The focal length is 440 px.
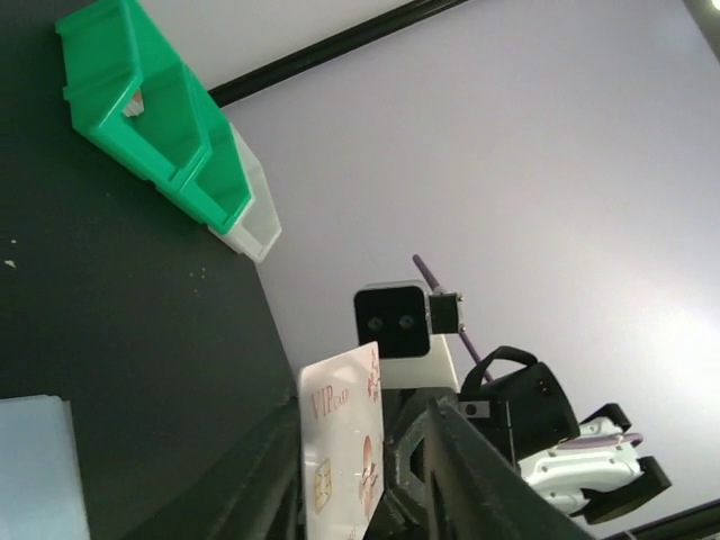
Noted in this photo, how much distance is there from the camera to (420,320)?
246 millimetres

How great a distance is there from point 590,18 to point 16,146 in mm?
945

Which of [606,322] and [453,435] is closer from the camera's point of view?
[453,435]

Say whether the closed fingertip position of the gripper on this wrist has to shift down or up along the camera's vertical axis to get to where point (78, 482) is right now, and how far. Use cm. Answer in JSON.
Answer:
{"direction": "down", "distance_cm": 8.5}

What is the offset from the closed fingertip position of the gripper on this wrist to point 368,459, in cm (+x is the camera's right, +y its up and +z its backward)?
(0.1, -2.2, -3.4)

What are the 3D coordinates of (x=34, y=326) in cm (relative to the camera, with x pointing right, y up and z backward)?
(-20.3, -3.3, -27.2)

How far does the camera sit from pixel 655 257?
0.747 meters

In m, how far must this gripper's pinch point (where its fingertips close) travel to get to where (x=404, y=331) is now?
0.154

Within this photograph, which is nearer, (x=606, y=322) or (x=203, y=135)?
(x=203, y=135)

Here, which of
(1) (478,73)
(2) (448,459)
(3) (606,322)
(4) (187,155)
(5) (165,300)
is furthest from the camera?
(1) (478,73)

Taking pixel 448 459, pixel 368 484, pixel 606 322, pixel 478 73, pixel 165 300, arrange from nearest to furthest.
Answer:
pixel 448 459 < pixel 368 484 < pixel 165 300 < pixel 606 322 < pixel 478 73

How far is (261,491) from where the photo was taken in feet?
0.214

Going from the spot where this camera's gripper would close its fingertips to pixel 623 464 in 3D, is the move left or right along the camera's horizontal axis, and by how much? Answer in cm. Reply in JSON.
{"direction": "right", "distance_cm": 25.3}

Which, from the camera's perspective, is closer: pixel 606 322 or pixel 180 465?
pixel 180 465

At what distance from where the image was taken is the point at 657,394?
716 millimetres

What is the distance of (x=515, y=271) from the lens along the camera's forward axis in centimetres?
77.5

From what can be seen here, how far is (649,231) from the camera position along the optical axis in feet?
2.477

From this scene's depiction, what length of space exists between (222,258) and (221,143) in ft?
0.543

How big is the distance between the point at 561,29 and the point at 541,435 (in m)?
0.834

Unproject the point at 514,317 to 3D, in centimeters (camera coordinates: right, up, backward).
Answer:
(26.5, -7.8, -76.5)

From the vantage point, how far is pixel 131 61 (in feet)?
1.272

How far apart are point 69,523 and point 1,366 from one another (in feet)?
0.304

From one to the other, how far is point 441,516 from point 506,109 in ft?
2.819

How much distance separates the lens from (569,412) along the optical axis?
287 millimetres

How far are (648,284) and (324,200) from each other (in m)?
0.586

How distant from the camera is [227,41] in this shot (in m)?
0.807

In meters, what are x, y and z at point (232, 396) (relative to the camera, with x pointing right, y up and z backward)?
(-0.145, -0.138, -0.494)
